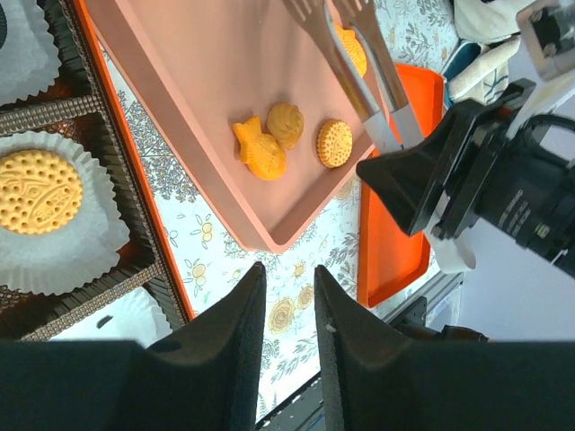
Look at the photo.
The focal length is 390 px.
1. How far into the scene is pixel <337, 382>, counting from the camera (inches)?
3.1 in.
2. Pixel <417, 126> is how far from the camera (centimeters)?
28.0 cm.
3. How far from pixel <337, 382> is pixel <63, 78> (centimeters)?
21.6 cm.
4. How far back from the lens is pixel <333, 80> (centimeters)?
38.7 cm.
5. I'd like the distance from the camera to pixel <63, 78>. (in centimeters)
21.1 cm.
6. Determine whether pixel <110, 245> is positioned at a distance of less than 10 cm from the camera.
No.
